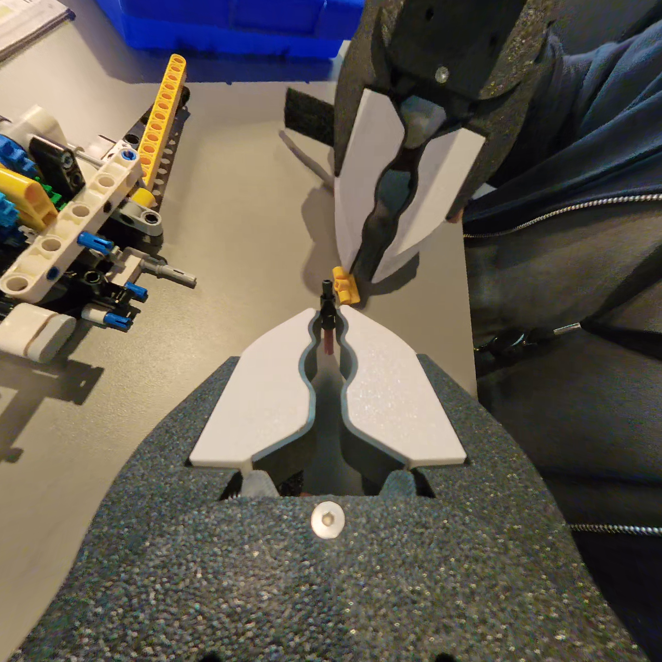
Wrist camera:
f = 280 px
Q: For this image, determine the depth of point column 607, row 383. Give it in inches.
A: 6.5 inches
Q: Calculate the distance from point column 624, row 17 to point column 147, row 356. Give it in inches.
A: 34.5 inches
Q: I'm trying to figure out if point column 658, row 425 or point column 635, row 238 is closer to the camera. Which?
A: Point column 658, row 425
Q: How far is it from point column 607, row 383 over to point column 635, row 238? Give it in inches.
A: 3.7 inches
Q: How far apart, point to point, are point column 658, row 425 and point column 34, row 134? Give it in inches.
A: 11.4 inches
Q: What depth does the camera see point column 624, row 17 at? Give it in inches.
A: 18.7 inches
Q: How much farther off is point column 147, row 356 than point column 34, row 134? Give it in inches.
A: 1.6 inches
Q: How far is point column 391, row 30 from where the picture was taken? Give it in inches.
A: 4.9 inches
